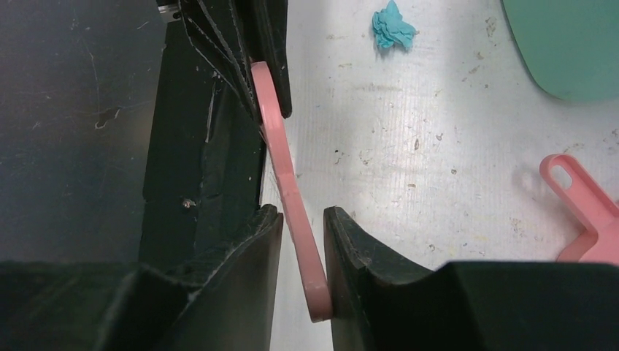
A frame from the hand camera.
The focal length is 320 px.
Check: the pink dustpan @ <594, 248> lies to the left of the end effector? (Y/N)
N
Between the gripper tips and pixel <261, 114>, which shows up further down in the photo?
The gripper tips
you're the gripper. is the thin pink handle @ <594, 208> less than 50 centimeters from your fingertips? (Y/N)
Y
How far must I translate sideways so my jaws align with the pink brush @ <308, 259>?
0.3 centimeters to the right
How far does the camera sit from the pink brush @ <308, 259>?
About 12.4 centimeters
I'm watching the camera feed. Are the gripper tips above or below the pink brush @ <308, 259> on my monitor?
Above
